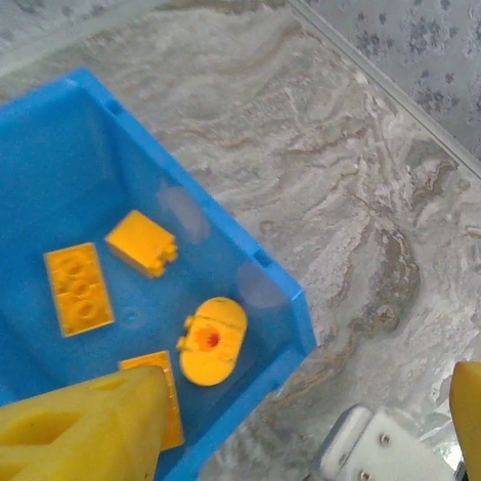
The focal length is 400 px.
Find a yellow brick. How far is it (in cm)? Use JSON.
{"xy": [82, 301], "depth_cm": 28.9}
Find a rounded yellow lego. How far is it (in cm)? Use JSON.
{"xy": [209, 350], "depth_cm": 28.7}
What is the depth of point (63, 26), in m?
0.409
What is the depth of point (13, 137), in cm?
24.7
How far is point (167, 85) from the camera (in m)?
0.403
